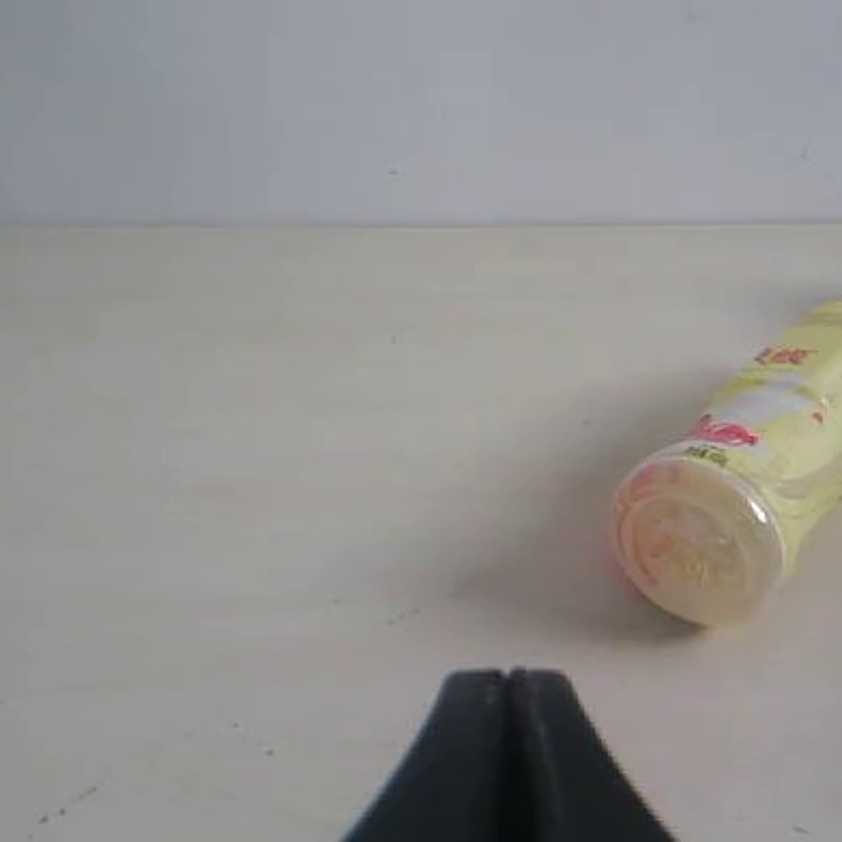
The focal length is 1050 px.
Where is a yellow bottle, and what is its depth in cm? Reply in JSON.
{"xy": [716, 510], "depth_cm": 32.5}
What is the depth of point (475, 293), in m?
0.588
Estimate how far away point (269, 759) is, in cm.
32.2
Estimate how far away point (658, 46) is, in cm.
61.1
